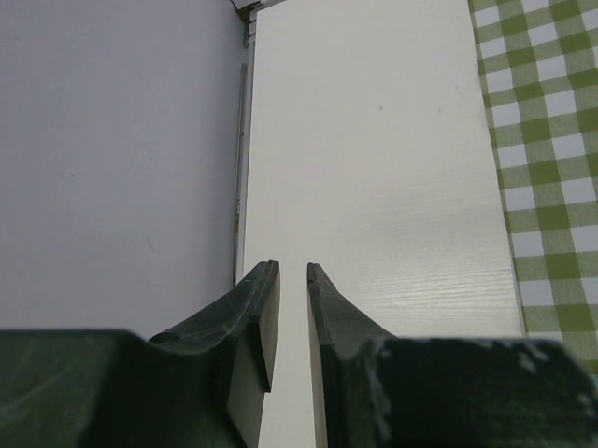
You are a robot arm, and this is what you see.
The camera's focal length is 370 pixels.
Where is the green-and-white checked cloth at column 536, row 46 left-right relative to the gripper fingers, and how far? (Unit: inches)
10.2 to the right

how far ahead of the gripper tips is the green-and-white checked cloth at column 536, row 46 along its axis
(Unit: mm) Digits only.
332

